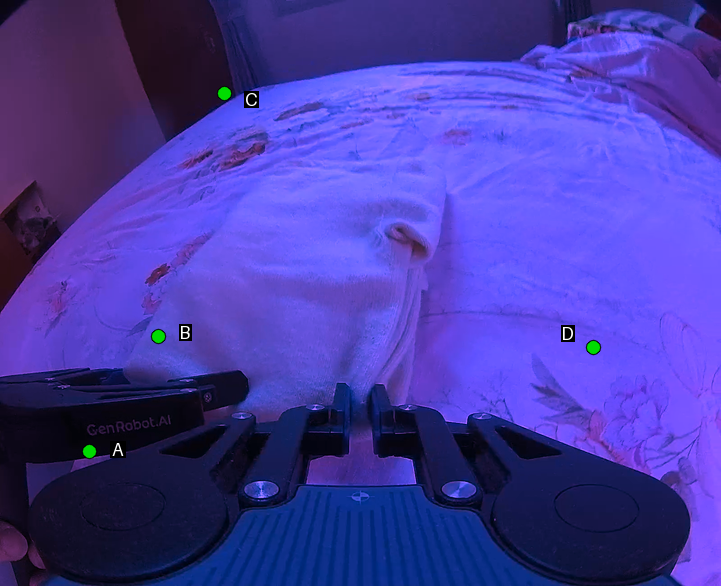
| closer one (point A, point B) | point A |
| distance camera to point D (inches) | 6.7 |
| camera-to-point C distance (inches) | 69.6 |
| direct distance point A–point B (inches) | 4.6 |
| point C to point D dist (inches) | 95.0 |
